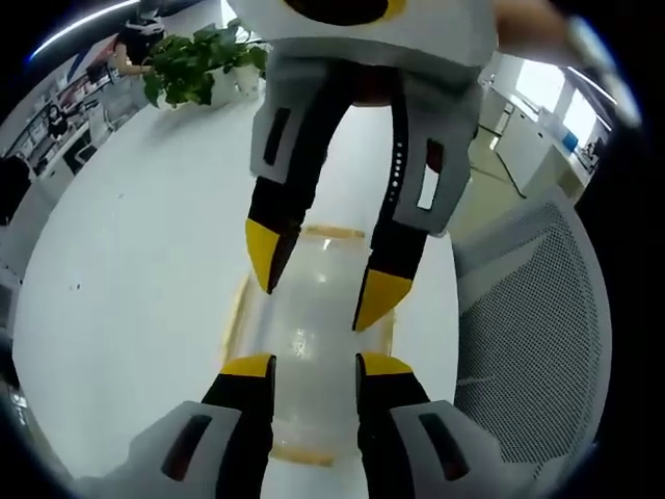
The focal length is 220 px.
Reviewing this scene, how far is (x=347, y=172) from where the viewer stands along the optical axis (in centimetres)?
33.4

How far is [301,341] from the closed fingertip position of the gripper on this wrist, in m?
0.10

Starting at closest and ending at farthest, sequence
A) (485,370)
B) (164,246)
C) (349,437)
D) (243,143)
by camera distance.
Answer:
(349,437) → (485,370) → (164,246) → (243,143)

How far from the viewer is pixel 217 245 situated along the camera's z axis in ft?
0.85

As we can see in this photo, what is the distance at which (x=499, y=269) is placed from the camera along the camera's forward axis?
21.4 centimetres

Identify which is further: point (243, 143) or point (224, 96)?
point (224, 96)

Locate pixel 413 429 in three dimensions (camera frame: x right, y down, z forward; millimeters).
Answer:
(27, 54, 47)

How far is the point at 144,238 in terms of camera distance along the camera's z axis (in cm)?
26.2

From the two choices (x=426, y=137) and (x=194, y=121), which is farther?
(x=194, y=121)

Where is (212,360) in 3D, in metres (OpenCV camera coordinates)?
(-0.119, 0.114, 0.191)

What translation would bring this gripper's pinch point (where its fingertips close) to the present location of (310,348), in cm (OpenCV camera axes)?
(-1.2, 4.5, 8.1)

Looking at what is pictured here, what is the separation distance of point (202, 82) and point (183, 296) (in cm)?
53.7

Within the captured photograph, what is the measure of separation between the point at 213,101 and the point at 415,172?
651 millimetres

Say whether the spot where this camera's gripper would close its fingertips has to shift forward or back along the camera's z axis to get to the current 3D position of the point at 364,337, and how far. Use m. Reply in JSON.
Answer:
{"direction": "forward", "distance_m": 0.088}

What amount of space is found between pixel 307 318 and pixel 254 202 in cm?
14.7

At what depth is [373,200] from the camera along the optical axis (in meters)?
0.31

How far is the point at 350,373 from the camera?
19.3 centimetres

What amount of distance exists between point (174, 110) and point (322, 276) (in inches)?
32.12

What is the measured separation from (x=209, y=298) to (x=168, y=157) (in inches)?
14.59

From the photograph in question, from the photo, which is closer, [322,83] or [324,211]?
[322,83]

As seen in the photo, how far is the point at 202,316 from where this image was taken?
0.21 m

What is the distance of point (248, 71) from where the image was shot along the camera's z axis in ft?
1.39

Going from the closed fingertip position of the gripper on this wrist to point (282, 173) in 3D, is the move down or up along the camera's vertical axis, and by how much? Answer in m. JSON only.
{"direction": "up", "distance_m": 0.088}

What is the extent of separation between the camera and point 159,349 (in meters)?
0.19

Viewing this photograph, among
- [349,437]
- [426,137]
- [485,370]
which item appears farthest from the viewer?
[485,370]

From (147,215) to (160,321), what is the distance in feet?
0.65

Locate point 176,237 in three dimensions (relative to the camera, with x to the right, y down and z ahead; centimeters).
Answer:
(-21.3, -2.1, 26.4)
